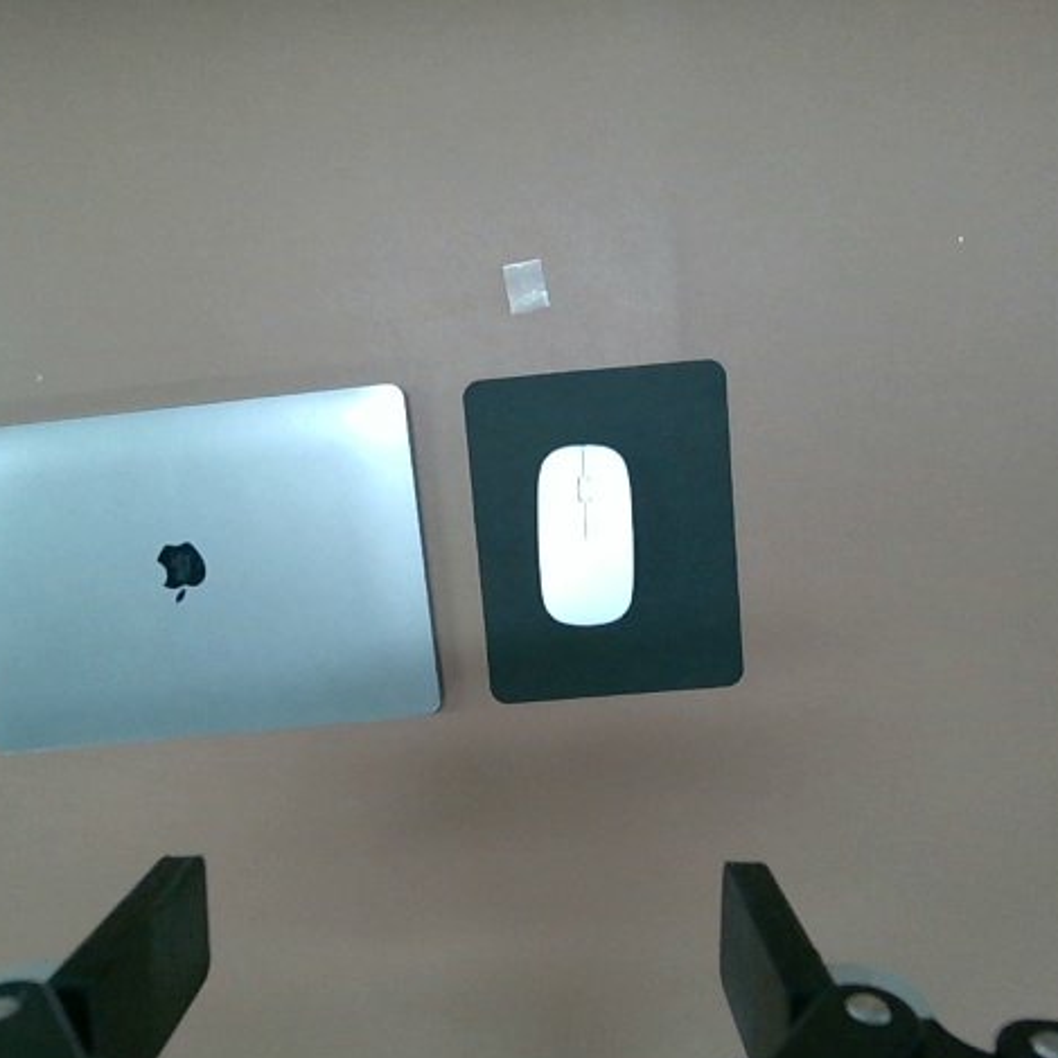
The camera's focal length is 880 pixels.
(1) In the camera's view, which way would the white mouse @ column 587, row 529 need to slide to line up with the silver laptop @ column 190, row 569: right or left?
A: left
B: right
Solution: A
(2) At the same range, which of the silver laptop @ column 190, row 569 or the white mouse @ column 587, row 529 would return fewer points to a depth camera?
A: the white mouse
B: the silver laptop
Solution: A
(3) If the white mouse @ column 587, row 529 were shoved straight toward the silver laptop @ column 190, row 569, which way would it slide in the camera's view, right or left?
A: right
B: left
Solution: B
